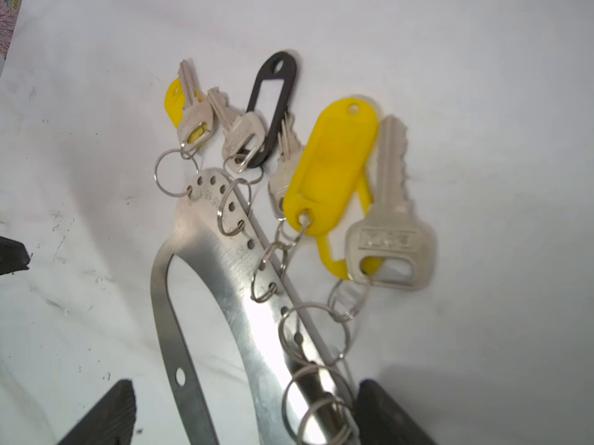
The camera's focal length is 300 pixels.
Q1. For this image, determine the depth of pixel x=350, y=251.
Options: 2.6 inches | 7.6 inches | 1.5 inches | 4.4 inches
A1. 4.4 inches

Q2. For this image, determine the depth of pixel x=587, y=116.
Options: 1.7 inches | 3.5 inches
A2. 3.5 inches

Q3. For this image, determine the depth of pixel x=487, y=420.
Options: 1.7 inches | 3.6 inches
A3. 3.6 inches

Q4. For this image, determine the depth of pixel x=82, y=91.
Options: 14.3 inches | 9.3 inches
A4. 9.3 inches

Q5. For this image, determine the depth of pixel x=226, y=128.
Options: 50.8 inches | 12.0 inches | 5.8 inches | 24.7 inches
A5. 5.8 inches

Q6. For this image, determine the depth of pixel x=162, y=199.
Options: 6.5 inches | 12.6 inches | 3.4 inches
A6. 6.5 inches

